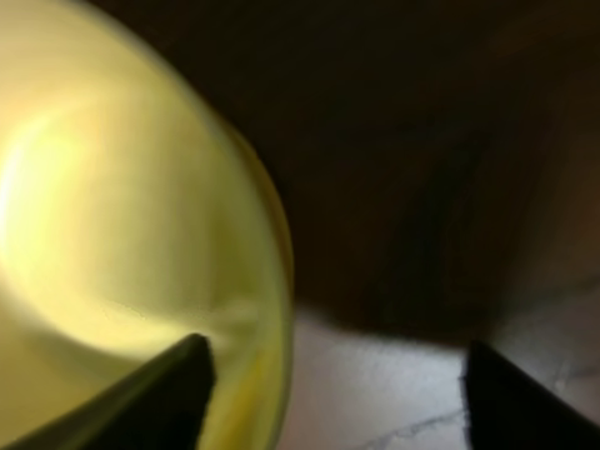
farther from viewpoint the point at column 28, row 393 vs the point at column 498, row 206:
The point at column 28, row 393.
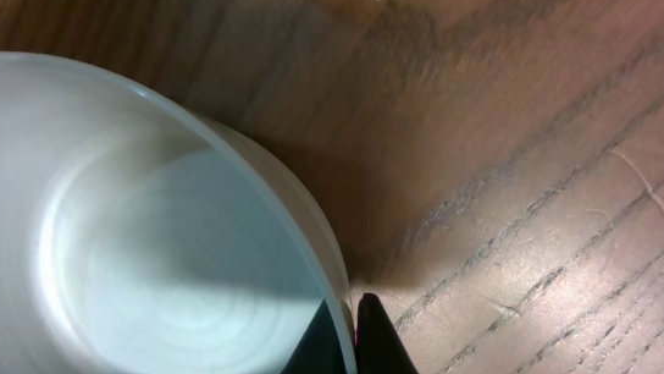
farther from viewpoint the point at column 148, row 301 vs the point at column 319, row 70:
The point at column 148, row 301.
